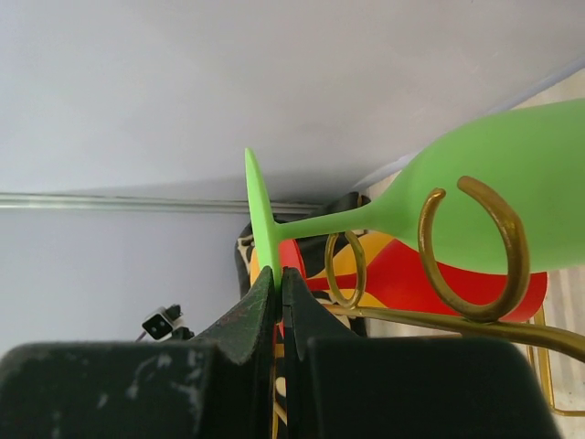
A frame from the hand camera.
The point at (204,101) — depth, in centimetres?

48.2 cm.

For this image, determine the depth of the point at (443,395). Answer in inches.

1.2 in.

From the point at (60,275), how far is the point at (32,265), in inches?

2.7 in.

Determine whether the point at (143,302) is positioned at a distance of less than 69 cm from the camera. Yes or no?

No.

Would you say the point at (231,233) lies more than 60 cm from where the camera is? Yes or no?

Yes.

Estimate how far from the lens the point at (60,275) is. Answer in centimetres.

89.6 cm.

